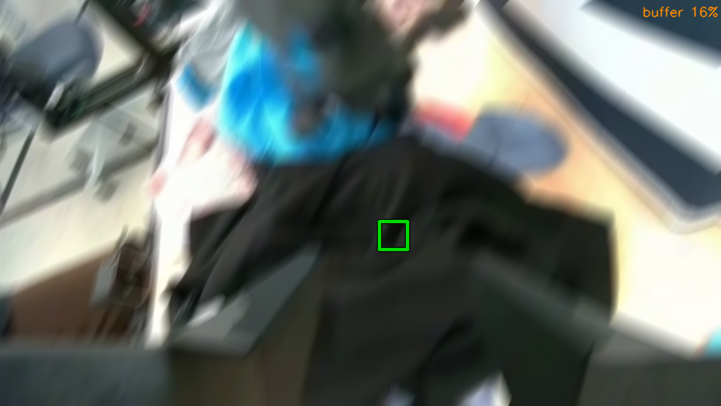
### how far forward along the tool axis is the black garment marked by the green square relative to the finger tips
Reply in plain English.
That'd be 13.6 cm.

